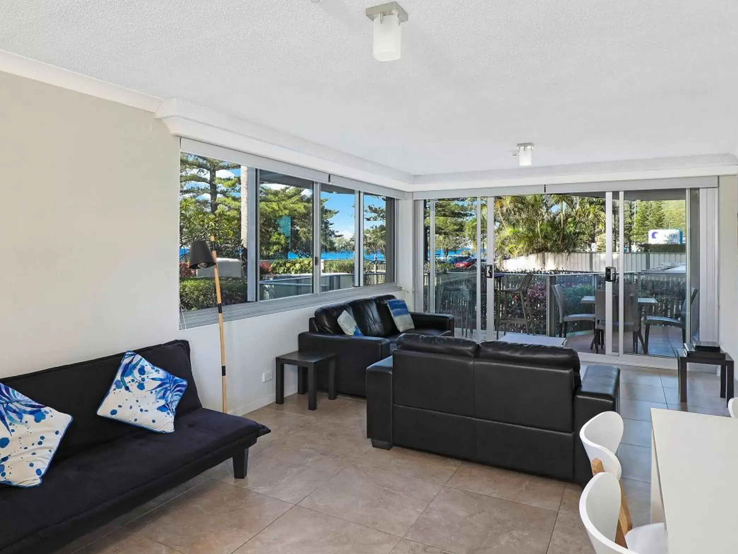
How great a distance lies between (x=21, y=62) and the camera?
2954mm

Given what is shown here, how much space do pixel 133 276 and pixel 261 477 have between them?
1.59m

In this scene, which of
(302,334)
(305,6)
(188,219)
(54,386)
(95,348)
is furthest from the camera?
(302,334)

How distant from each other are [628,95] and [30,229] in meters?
3.80

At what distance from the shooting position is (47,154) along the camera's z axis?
3.15m

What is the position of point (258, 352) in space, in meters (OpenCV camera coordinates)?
(-1.00, 0.68, 4.94)

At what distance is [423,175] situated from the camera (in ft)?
25.3

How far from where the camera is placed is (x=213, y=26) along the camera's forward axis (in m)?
2.59

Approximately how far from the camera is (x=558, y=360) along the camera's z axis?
11.2 ft

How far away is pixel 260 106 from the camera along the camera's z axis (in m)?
3.98

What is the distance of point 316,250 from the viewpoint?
6.06 metres

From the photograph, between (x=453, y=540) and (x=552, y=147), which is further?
(x=552, y=147)

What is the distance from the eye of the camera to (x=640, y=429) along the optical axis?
4.34 m

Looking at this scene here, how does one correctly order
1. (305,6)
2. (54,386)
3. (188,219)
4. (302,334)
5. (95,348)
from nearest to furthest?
(305,6)
(54,386)
(95,348)
(188,219)
(302,334)

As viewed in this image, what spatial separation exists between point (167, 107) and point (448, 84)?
188 centimetres

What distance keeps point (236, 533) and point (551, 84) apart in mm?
3185

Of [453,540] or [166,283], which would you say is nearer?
[453,540]

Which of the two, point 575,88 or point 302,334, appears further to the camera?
point 302,334

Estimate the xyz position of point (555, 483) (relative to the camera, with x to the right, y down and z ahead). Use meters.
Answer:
(1.14, 1.27, 3.42)

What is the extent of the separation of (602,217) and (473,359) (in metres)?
4.38

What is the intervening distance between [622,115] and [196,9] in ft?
10.8

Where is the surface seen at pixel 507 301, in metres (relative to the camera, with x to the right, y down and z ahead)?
(1.91, 0.36, 7.82)

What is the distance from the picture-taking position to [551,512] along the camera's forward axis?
3.00 m
